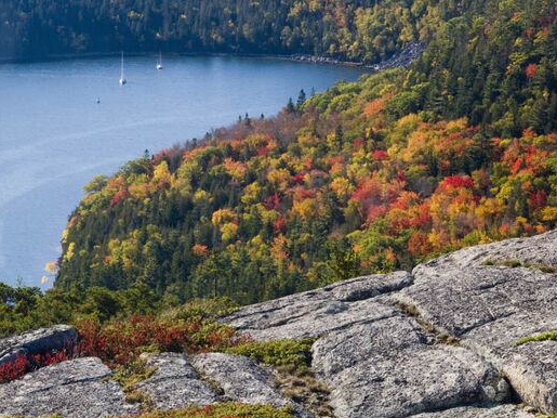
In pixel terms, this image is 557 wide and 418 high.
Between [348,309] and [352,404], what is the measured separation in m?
8.66

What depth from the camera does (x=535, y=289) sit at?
35569 mm

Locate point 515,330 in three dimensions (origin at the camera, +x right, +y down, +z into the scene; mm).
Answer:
(8059, 4221, 31835)

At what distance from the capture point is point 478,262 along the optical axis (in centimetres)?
4182

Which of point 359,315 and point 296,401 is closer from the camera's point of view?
point 296,401

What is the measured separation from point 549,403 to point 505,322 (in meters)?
6.61

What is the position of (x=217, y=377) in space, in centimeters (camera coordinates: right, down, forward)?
(-216, 600, 3181)

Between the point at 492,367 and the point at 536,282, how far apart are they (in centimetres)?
793

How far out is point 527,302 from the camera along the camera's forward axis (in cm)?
3434

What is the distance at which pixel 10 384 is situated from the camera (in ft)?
109

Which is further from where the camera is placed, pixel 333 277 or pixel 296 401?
pixel 333 277

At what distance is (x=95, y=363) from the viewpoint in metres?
34.2

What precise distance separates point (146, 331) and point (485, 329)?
1338cm

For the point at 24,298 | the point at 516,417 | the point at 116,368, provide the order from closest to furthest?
the point at 516,417
the point at 116,368
the point at 24,298

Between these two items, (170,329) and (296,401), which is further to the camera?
(170,329)

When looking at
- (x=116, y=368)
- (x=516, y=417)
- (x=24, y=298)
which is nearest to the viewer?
(x=516, y=417)

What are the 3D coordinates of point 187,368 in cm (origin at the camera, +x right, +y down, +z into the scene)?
(-337, 592, 3300)

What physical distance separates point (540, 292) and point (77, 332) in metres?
18.4

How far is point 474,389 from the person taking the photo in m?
28.6

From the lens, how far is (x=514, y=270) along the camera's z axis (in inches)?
1507

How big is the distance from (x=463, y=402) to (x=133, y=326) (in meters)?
15.3

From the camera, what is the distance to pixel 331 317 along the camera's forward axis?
36.5 meters

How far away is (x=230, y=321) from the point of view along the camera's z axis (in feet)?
132
